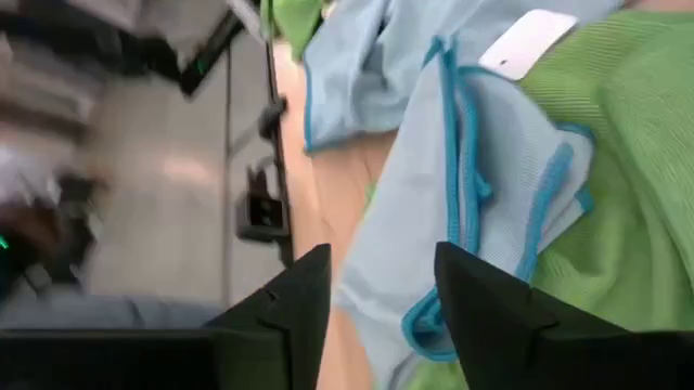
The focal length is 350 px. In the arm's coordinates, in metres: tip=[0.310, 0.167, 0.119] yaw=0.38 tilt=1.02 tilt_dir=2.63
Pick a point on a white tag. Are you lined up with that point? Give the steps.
White tag: at (510, 59)
Going straight down, the gripper lands at: (529, 288)
Offset right in the picture ~ 0.015 m (measured parallel to the ground, though from here the point appears left of the landing spot)
Offset up in the picture ~ 0.140 m
Picture right, in the arm's axes = (cos(yaw), sin(yaw)) = (cos(0.38), sin(0.38)) = (0.929, 0.371)
Picture up, in the arm's axes = (-sin(yaw), cos(yaw)) = (-0.371, 0.929)
Move = offset right * picture right + offset up * picture up = 0.015 * (0.929, 0.371) + 0.140 * (-0.371, 0.929) = (-0.038, 0.136) m
Target = tip + move = (0.310, 0.167) + (-0.038, 0.136) = (0.272, 0.303) m
Length of the move = sqrt((-0.038)**2 + 0.136**2) = 0.141 m
Lined up (within 0.02 m)? 0.141 >= 0.02, so no
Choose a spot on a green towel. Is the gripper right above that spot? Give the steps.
Green towel: at (611, 85)
Going straight down, the gripper lands at: (529, 288)
Offset right in the picture ~ 0.059 m
Offset up in the picture ~ 0.096 m
Picture right, in the arm's axes = (cos(yaw), sin(yaw)) = (cos(0.38), sin(0.38)) = (0.929, 0.371)
Picture up, in the arm's axes = (-sin(yaw), cos(yaw)) = (-0.371, 0.929)
Move = offset right * picture right + offset up * picture up = 0.059 * (0.929, 0.371) + 0.096 * (-0.371, 0.929) = (0.019, 0.111) m
Target = tip + move = (0.310, 0.167) + (0.019, 0.111) = (0.329, 0.278) m
Length of the move = sqrt(0.019**2 + 0.111**2) = 0.113 m
Lined up (within 0.02 m)? 0.113 >= 0.02, so no
